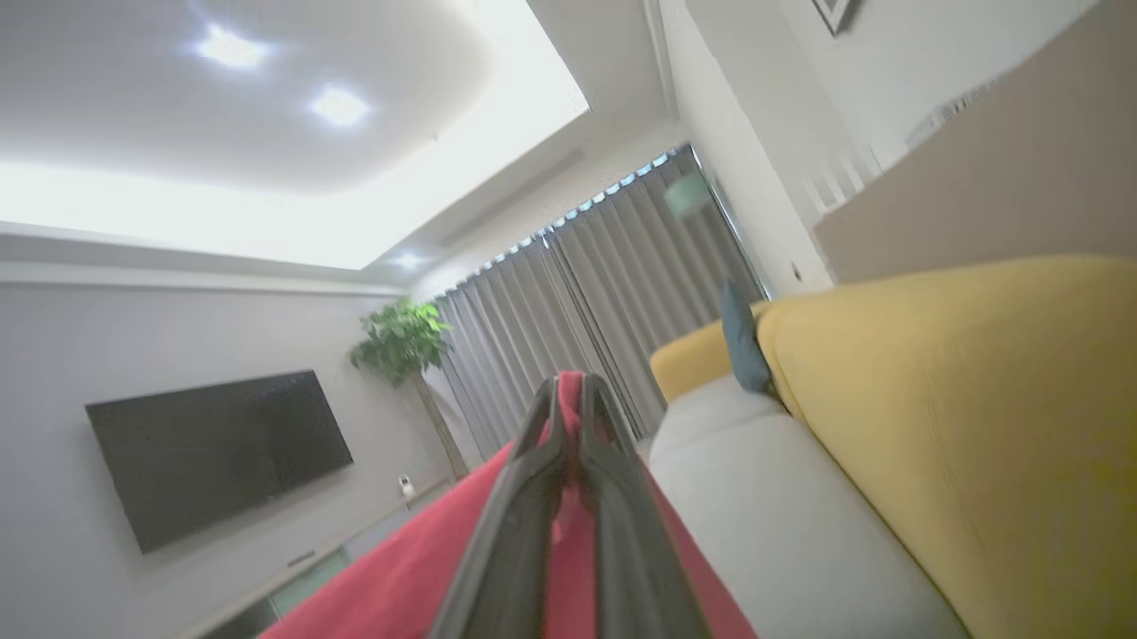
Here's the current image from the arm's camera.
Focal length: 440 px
### Would you say the wall television located at (213,453) is wider than 5 feet? (yes/no)
no

### Along its longest axis, how long is the wall television located at (213,453)? Roughly is fine. Say it as you would aloud.
four feet

### For my depth test, please say which of the teal pillow located at (740,342) and the wall television located at (213,453) is the farther object.
the wall television

